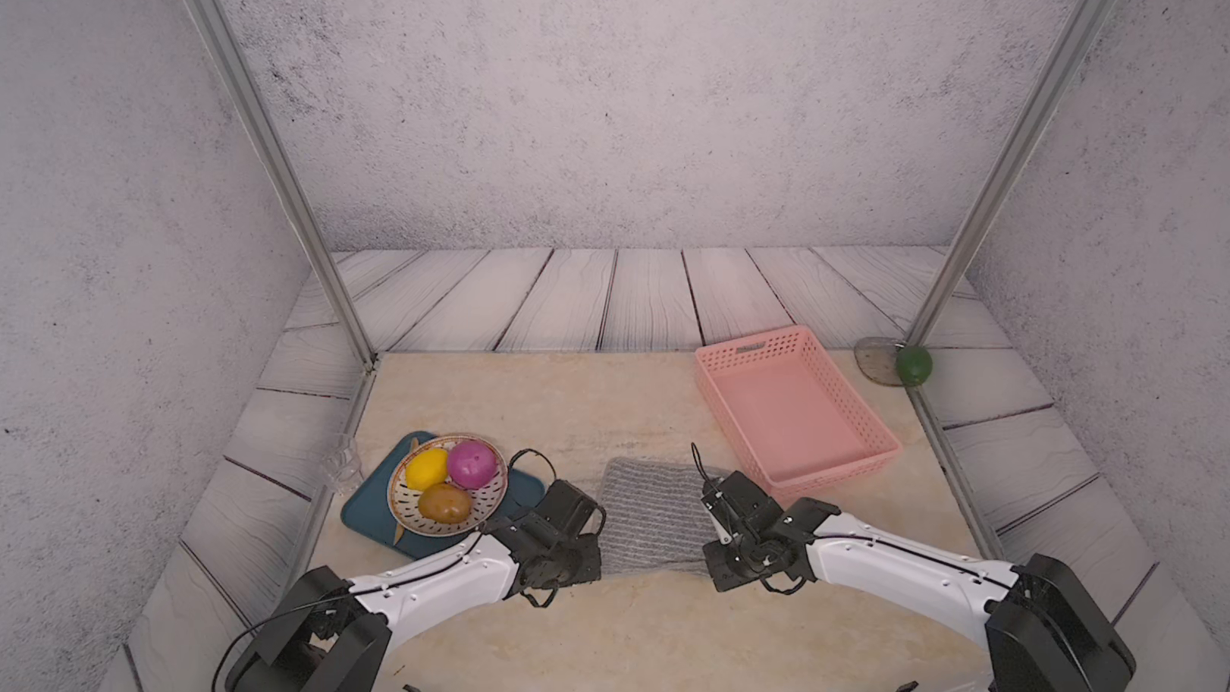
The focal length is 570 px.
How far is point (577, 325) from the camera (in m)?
1.215
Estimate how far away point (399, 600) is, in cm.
48.7
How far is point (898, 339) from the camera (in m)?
1.240
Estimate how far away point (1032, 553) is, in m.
0.923
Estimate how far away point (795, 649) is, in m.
0.844
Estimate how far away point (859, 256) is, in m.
1.093
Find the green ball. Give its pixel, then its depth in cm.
(914, 365), 116.4 cm
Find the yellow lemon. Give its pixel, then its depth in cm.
(428, 467), 99.7 cm
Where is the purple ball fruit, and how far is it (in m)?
(472, 463), 0.975 m
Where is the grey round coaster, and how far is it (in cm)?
(879, 358), 122.9 cm
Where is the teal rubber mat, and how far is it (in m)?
(370, 509), 0.991 m
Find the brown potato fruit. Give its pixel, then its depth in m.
(447, 503), 0.940 m
